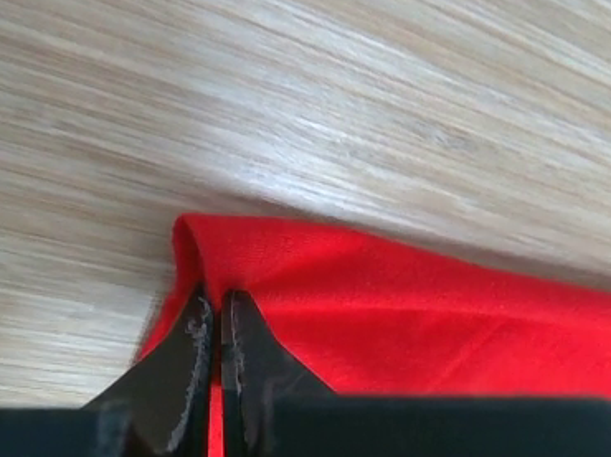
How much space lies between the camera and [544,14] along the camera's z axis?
0.509 ft

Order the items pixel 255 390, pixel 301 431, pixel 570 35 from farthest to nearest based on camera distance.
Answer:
pixel 570 35, pixel 255 390, pixel 301 431

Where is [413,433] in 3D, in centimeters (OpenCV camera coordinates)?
(0.5, 1.1, 3.4)

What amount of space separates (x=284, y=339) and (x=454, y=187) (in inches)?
2.27

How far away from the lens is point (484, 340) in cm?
19.4

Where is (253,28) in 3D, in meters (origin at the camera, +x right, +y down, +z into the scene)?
(-0.011, -0.041, 0.131)

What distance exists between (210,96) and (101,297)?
0.05 meters

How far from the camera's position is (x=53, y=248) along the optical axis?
13.5 cm

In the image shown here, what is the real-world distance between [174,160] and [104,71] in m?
0.02

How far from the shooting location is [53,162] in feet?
0.42

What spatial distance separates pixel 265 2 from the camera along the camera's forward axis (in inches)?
5.08

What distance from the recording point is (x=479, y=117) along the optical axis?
0.529 ft

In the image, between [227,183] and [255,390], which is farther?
[227,183]

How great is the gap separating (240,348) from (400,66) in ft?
0.25

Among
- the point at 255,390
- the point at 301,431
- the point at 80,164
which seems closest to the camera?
the point at 301,431

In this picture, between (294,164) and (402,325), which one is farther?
(402,325)

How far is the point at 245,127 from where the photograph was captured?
0.458 ft

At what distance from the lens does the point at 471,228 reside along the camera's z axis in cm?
17.7

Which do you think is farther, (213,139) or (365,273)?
(365,273)

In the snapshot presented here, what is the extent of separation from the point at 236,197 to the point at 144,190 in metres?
0.02

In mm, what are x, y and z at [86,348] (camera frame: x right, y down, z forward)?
(-52, 29, 149)

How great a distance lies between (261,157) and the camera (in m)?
0.14

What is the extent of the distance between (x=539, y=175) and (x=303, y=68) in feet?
0.25
